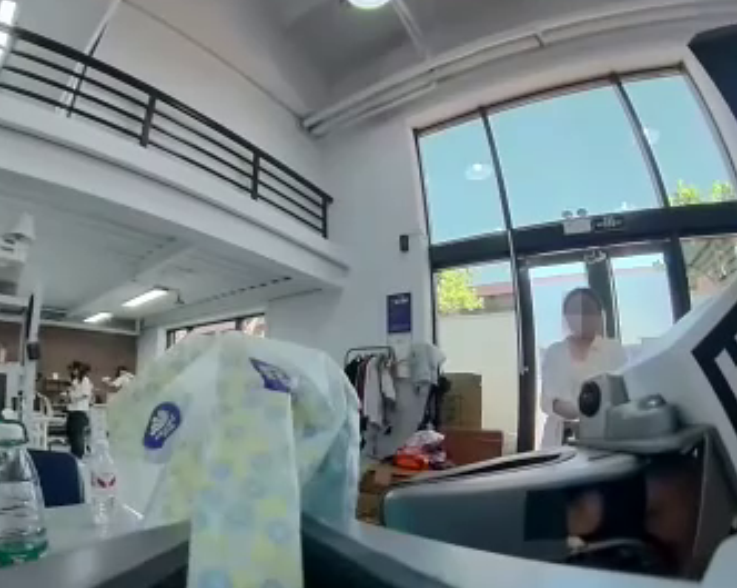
distance from camera to the spot at <536, 138> ... 12 ft
range the spot at <496, 247> to the spot at <118, 365> ... 22 ft
range the spot at <263, 187> to the spot at <498, 120> ... 10 ft
camera depth of the spot at <478, 92> ... 13 ft
depth to the spot at <271, 72> ... 13 ft
sensor-to-spot at <498, 120> distance ... 13 ft
